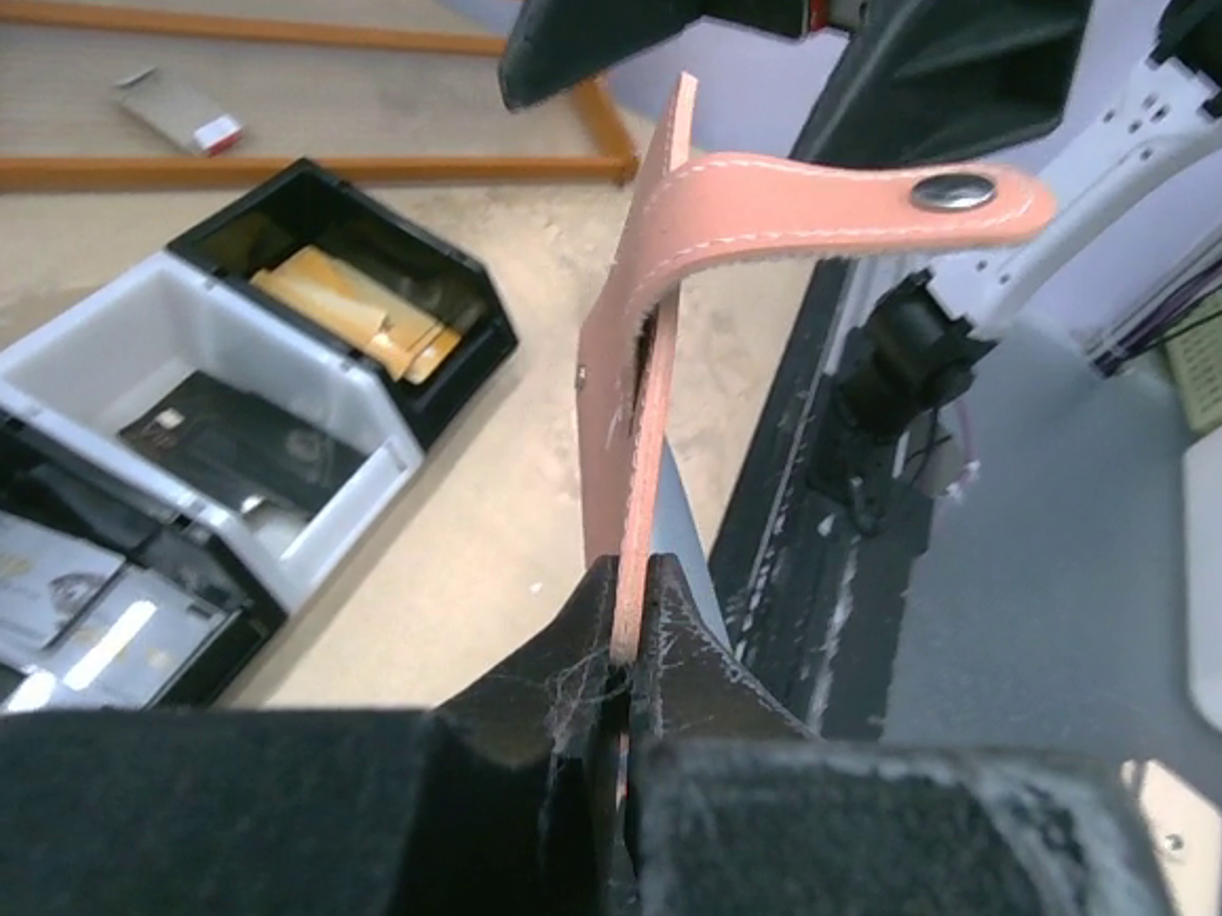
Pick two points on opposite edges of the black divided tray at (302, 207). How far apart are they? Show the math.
Physical size ≈ 18.5 cm
Opposite edges: (245, 195), (485, 381)
Apparent size = √((485 − 245)² + (381 − 195)²) = 304 px
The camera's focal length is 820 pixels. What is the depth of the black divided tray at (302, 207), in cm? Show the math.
Distance = focal length × physical size ÷ apparent size = 820 × 18.5 ÷ 304 = 49.9 cm
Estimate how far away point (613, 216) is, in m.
0.748
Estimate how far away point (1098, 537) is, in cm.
74.5
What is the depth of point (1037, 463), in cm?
77.1
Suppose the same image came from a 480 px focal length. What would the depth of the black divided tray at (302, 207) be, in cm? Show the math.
Distance = focal length × physical size ÷ apparent size = 480 × 18.5 ÷ 304 = 29.2 cm
